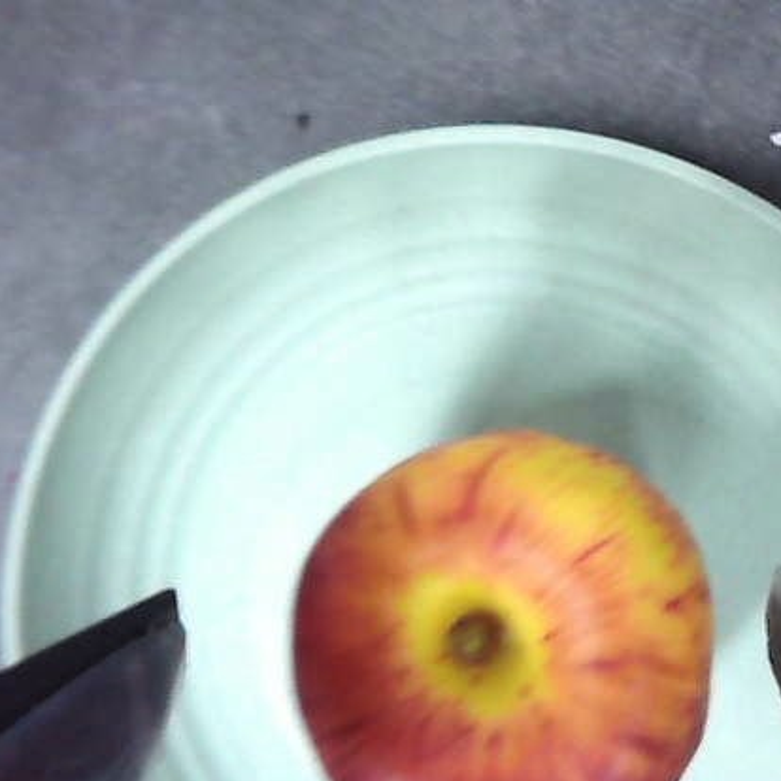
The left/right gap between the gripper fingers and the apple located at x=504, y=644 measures 0.3cm to the right.
